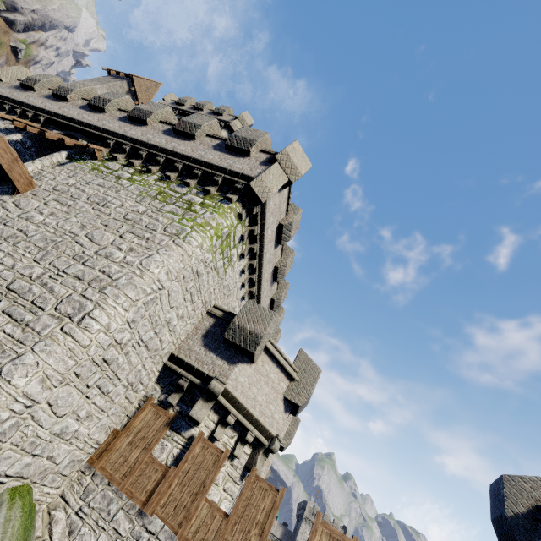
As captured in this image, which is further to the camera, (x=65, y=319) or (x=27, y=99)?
(x=27, y=99)

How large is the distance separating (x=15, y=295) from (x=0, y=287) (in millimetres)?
551

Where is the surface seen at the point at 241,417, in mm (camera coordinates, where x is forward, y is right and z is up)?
(9398, -1013, -5096)

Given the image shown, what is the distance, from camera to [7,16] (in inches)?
2721

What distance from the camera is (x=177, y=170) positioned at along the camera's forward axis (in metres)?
11.2

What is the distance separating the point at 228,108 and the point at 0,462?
31.4 meters

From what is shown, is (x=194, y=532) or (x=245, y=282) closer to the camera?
(x=194, y=532)

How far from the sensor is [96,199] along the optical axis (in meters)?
9.72

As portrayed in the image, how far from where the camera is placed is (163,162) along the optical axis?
38.1 ft

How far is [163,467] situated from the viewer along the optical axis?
25.5 feet

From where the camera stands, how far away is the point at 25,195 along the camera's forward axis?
9.62m

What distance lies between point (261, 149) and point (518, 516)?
53.7 feet

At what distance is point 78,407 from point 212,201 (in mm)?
7331

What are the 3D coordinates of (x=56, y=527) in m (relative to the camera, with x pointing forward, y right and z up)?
(6.75, -5.35, -6.43)

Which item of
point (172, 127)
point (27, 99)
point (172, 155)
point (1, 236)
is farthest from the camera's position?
point (27, 99)

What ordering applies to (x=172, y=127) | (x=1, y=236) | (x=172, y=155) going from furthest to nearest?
(x=172, y=127), (x=172, y=155), (x=1, y=236)

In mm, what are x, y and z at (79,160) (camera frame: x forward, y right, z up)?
(11688, -8236, 4766)

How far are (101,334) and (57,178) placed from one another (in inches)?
305

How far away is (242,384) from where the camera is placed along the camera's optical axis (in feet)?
31.4

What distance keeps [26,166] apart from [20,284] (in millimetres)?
6576

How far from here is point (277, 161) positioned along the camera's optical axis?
11344mm

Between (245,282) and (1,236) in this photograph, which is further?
(245,282)

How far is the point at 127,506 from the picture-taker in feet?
23.6
